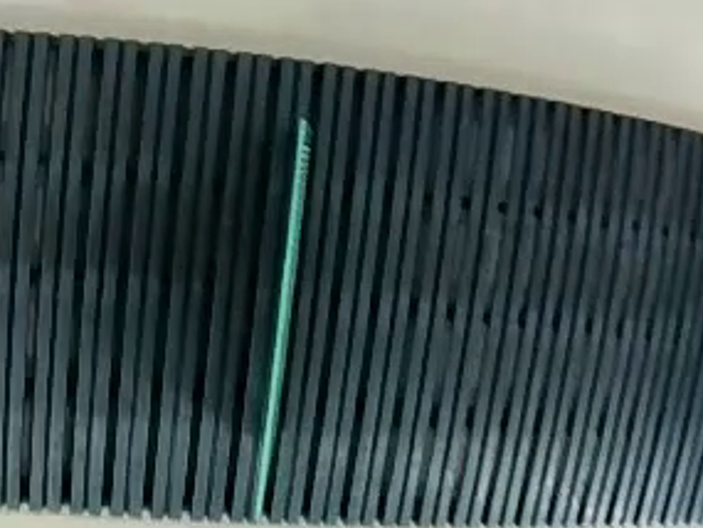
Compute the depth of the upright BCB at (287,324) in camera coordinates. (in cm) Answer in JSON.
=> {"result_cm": 32.8}
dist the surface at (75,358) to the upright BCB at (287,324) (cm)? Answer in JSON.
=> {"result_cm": 8.0}
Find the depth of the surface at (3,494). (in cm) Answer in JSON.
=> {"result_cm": 31.1}
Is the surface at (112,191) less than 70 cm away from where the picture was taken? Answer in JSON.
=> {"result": true}
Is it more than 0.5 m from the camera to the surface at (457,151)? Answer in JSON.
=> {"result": false}
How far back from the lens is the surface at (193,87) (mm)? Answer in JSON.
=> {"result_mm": 305}
